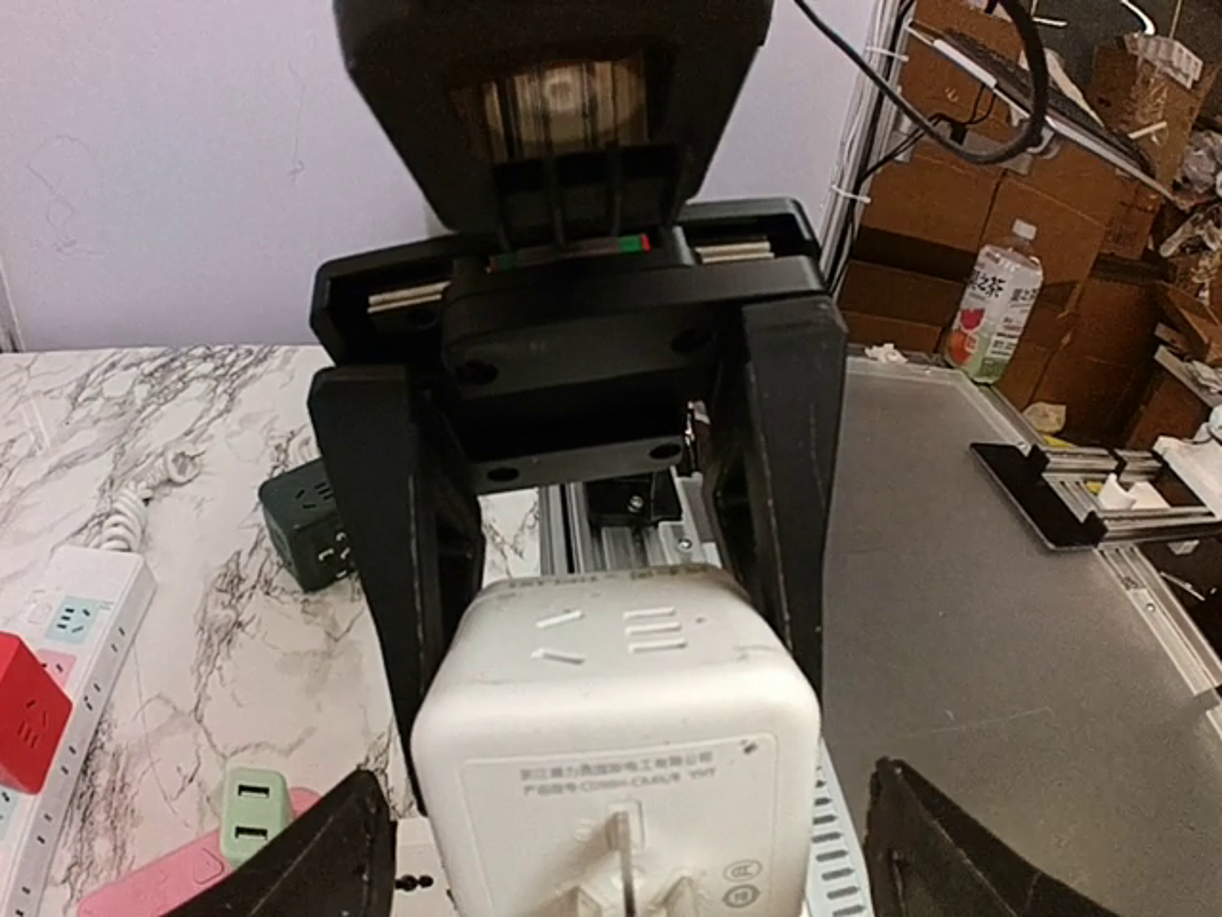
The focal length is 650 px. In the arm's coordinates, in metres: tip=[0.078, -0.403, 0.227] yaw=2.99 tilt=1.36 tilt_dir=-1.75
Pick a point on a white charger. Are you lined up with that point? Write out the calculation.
White charger: pixel (617, 730)
Spot straight below the gripper: (629, 807)
Offset right in the picture ~ -0.005 m
Offset up in the picture ~ -0.001 m
Picture right, in the arm's axes = (cos(yaw), sin(yaw)) = (cos(2.99), sin(2.99)) = (-0.989, 0.151)
Picture up, in the arm's axes = (-sin(yaw), cos(yaw)) = (-0.151, -0.989)
Move = offset right * picture right + offset up * picture up = -0.005 * (-0.989, 0.151) + (-0.001) * (-0.151, -0.989) = (0.005, 0.000) m
Target = tip + move = (0.078, -0.403) + (0.005, 0.000) = (0.083, -0.403) m
Length of the move = sqrt(0.005**2 + 0.000**2) = 0.005 m
Lined up (within 0.02 m)? 0.005 < 0.02, so yes
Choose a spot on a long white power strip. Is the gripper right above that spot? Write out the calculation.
Long white power strip: pixel (79, 621)
Spot straight below the gripper: (629, 807)
Offset right in the picture ~ -0.303 m
Offset up in the picture ~ 0.131 m
Picture right, in the arm's axes = (cos(yaw), sin(yaw)) = (cos(2.99), sin(2.99)) = (-0.989, 0.151)
Picture up, in the arm's axes = (-sin(yaw), cos(yaw)) = (-0.151, -0.989)
Move = offset right * picture right + offset up * picture up = -0.303 * (-0.989, 0.151) + 0.131 * (-0.151, -0.989) = (0.280, -0.175) m
Target = tip + move = (0.078, -0.403) + (0.280, -0.175) = (0.358, -0.578) m
Length of the move = sqrt(0.280**2 + (-0.175)**2) = 0.330 m
Lined up (within 0.02 m)? 0.330 >= 0.02, so no
